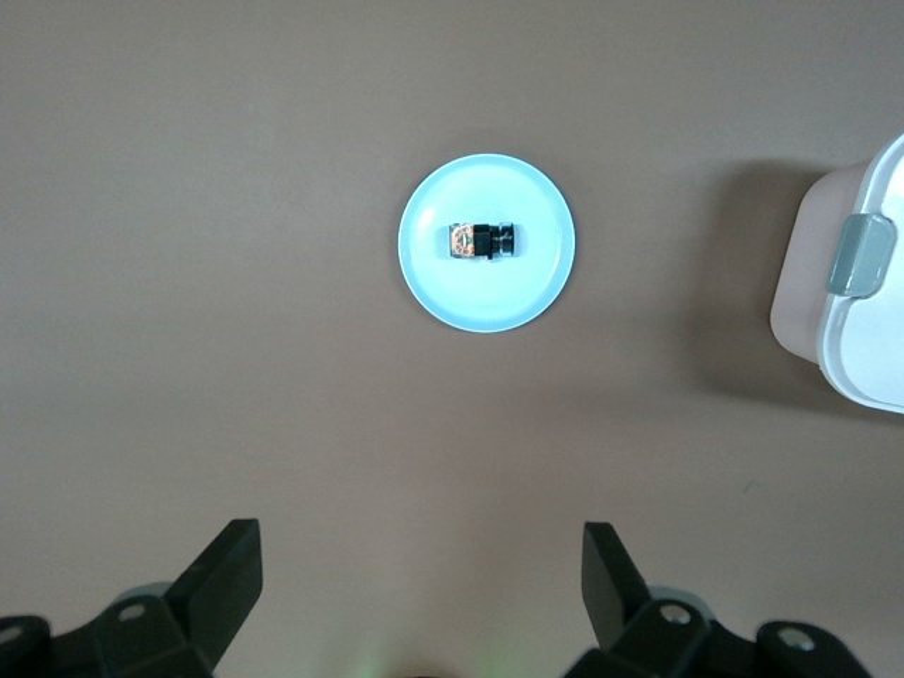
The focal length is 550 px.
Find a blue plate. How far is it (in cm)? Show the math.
Position in the image: (478, 295)
Opposite edges: (486, 154), (486, 332)
Span in the image = 332 − 154 = 178 px
Physical span ≈ 18.6 cm
Distance = focal length × physical span ÷ span in the image = 550 × 18.6 ÷ 178 = 57.5 cm
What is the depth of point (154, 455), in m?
0.652
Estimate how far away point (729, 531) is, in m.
0.642
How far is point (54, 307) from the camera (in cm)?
62.4
